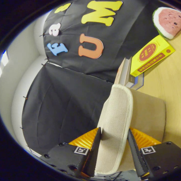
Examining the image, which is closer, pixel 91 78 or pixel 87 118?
pixel 87 118

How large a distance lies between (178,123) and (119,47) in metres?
0.75

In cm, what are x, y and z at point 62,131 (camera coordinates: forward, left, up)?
(89.5, 42.8, -60.4)

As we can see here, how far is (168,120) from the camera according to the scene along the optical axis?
114 millimetres

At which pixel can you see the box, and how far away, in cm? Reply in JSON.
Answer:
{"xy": [149, 113], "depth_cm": 12.5}

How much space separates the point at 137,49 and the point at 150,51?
367mm

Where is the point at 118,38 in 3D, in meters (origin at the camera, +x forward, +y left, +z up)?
(0.525, -0.187, 0.516)

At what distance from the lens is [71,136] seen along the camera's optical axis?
0.87m

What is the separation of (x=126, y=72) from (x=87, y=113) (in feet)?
2.37

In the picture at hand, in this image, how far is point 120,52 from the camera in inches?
25.00

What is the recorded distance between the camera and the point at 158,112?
129mm

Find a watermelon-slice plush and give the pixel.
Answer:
(169,21)

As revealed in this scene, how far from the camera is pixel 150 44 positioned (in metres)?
0.26

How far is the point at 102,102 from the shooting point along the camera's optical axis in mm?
958

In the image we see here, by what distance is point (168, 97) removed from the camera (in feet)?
0.48

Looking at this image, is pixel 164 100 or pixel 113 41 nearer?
pixel 164 100

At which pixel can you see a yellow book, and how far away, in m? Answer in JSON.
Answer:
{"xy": [152, 55], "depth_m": 0.226}

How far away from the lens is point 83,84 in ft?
3.48

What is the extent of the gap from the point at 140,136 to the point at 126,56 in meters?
0.76

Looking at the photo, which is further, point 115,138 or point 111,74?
point 111,74
